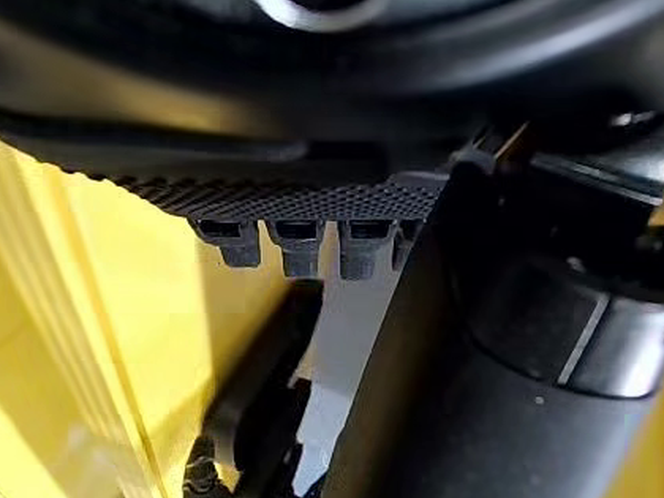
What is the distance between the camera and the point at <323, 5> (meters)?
Around 0.045 meters

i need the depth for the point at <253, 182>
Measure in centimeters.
Around 8.6 centimeters

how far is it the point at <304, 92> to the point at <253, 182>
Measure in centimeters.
Around 3.8 centimeters

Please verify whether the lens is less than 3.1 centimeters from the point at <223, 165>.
No

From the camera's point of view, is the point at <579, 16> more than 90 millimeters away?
No

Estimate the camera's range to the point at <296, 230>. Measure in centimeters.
Around 12.7 centimeters

